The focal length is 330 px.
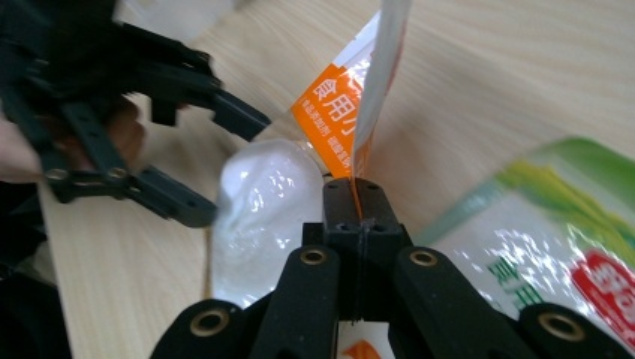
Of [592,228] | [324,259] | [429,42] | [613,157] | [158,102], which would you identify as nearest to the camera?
[324,259]

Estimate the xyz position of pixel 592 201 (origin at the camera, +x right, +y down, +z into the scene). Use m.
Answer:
(0.116, 0.009, 0.137)

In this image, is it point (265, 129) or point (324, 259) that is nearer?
point (324, 259)

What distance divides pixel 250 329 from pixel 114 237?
0.244 metres

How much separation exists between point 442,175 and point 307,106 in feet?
0.285

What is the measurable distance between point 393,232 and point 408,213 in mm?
114

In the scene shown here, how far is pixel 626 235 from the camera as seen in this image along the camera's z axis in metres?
0.124

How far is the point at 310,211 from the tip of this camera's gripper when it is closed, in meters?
0.028

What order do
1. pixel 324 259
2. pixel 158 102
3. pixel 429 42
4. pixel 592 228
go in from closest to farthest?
pixel 324 259 → pixel 592 228 → pixel 158 102 → pixel 429 42

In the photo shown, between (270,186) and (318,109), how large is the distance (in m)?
0.045

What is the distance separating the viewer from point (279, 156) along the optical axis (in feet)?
0.538

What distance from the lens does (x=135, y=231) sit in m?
0.247

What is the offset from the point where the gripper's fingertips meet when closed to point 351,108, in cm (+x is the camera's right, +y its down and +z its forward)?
(0.7, -3.9, 3.6)

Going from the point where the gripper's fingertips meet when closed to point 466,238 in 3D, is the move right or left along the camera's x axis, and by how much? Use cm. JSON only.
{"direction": "right", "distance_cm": 5.6}

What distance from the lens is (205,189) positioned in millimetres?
243

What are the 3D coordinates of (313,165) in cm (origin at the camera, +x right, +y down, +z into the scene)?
(-0.2, -0.7, 15.2)

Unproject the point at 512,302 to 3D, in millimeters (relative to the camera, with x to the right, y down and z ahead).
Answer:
(74, 47, 122)

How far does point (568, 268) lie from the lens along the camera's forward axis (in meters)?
0.123

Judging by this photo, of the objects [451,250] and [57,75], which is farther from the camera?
[57,75]

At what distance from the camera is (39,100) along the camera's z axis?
0.524 feet

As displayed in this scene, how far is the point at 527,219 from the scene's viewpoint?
0.137m

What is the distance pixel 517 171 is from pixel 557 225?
3.6cm

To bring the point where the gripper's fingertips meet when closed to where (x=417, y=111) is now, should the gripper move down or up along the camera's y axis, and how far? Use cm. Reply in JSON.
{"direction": "up", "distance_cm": 5.1}

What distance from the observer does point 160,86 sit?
19.0 cm

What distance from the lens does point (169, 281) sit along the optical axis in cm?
21.6

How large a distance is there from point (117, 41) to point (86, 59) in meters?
0.022

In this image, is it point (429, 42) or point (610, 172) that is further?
point (429, 42)
